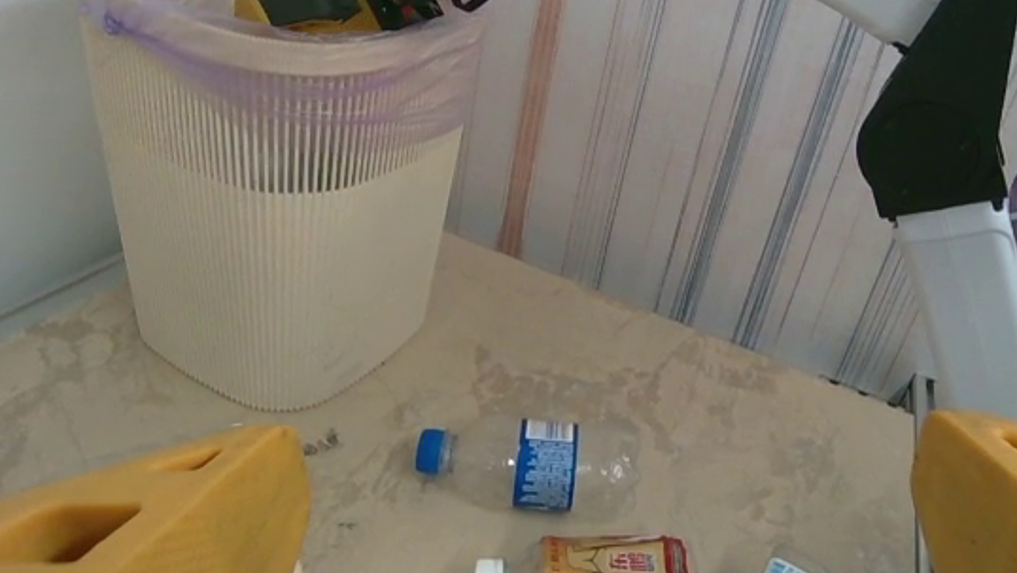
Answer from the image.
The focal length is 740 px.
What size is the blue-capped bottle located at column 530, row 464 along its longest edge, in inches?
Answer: 6.1 inches
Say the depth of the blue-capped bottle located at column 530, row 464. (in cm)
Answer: 50.3 centimetres
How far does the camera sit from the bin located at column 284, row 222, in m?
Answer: 0.493 metres
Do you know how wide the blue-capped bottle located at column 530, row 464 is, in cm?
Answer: 6.0 centimetres
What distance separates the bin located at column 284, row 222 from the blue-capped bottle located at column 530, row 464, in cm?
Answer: 23.4 centimetres
